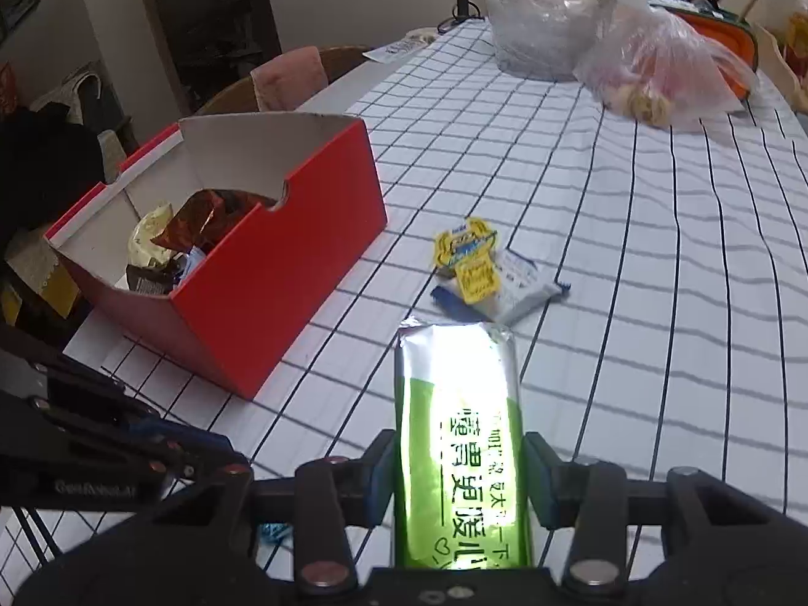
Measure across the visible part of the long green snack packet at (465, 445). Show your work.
Actual size ≈ 3.6 cm
Edges: (401, 449), (521, 443)
Size in pixels = √((521 − 401)² + (449 − 443)²) = 120 px
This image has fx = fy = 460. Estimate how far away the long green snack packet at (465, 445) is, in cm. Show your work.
Distance = focal length × actual size / size in pixels = 460 × 3.6 / 120 = 13.8 cm
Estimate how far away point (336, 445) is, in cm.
27.5
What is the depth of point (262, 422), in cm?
28.8
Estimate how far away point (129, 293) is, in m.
0.225
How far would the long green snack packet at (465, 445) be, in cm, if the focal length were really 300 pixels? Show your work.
Distance = focal length × actual size / size in pixels = 300 × 3.6 / 120 = 9.0 cm
